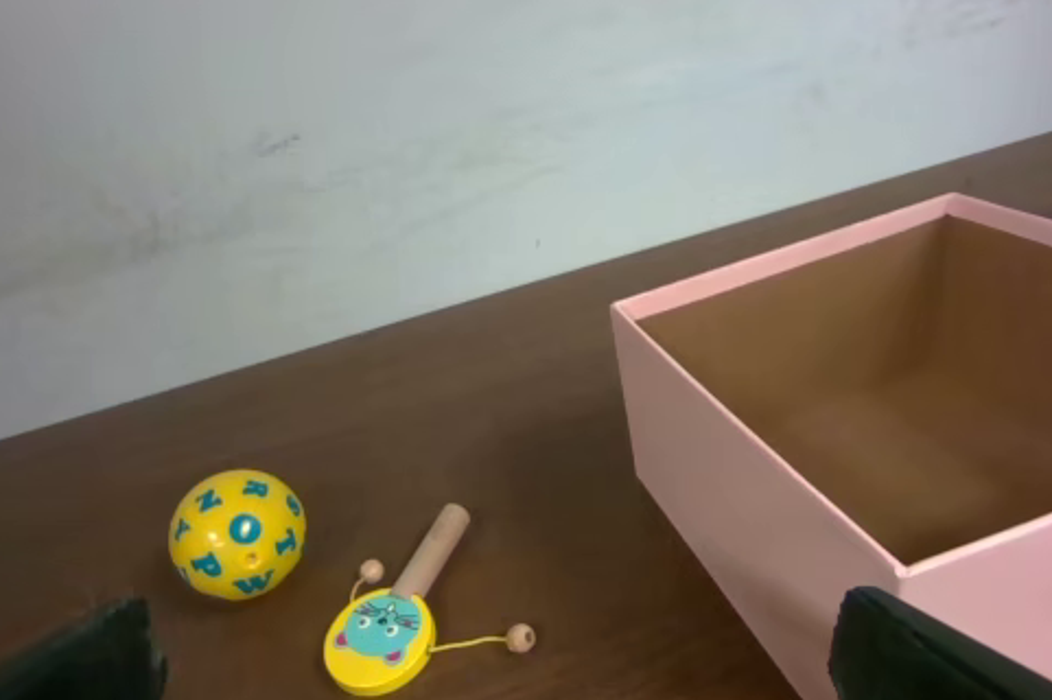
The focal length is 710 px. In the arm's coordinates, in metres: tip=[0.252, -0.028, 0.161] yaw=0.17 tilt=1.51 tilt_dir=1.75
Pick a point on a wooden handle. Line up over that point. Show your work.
Wooden handle: pixel (436, 550)
Going straight down, the gripper lands: below the picture
Gap right in the picture ≈ -0.068 m
Gap up in the picture ≈ 0.193 m
Picture right, in the arm's axes = (cos(yaw), sin(yaw)) = (cos(0.17), sin(0.17)) = (0.986, 0.169)
Picture up, in the arm's axes = (-sin(yaw), cos(yaw)) = (-0.169, 0.986)
Move = gap right * picture right + gap up * picture up = -0.068 * (0.986, 0.169) + 0.193 * (-0.169, 0.986) = (-0.100, 0.179) m
Goal = tip + move = (0.252, -0.028) + (-0.100, 0.179) = (0.152, 0.151) m
Distance to move = sqrt((-0.100)^2 + 0.179^2) = 0.205 m
Lined up already (within 0.02 m)? 0.205 >= 0.02, so no
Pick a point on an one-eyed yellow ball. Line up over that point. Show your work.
One-eyed yellow ball: pixel (241, 517)
Going straight down, the gripper lands: below the picture
Gap right in the picture ≈ -0.150 m
Gap up in the picture ≈ 0.189 m
Picture right, in the arm's axes = (cos(yaw), sin(yaw)) = (cos(0.17), sin(0.17)) = (0.986, 0.169)
Picture up, in the arm's axes = (-sin(yaw), cos(yaw)) = (-0.169, 0.986)
Move = gap right * picture right + gap up * picture up = -0.150 * (0.986, 0.169) + 0.189 * (-0.169, 0.986) = (-0.180, 0.161) m
Goal = tip + move = (0.252, -0.028) + (-0.180, 0.161) = (0.072, 0.133) m
Distance to move = sqrt((-0.180)^2 + 0.161^2) = 0.241 m
Lined up already (within 0.02 m)? 0.241 >= 0.02, so no
